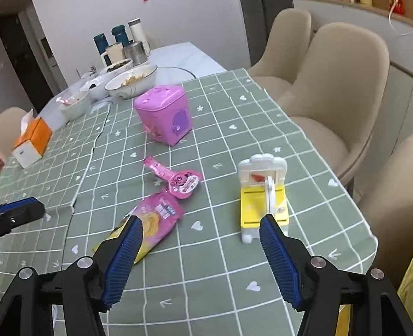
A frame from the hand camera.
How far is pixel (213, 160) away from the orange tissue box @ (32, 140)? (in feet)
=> 1.7
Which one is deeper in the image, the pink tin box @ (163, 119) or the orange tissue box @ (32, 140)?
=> orange tissue box
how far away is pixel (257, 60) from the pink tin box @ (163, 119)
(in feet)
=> 6.0
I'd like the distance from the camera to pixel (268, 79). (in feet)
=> 4.1
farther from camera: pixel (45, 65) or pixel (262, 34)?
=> pixel (45, 65)
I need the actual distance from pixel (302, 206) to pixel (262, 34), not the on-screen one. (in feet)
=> 5.7
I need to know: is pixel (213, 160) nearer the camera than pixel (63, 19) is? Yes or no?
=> Yes
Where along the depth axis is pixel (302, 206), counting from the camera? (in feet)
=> 0.9
